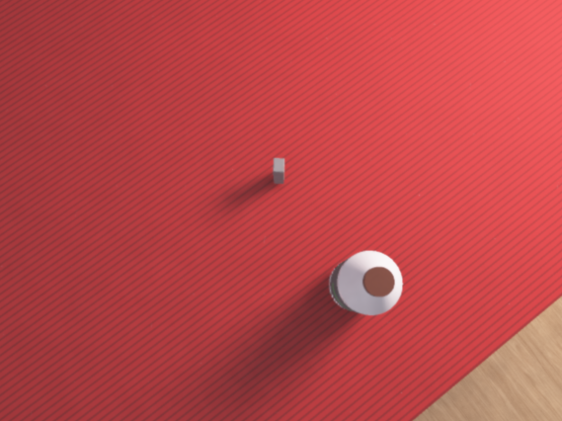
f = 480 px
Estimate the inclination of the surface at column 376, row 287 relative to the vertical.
90 deg
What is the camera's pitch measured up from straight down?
10 deg
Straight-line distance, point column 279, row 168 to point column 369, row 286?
8 in
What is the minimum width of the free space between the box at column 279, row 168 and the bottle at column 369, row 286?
5 in
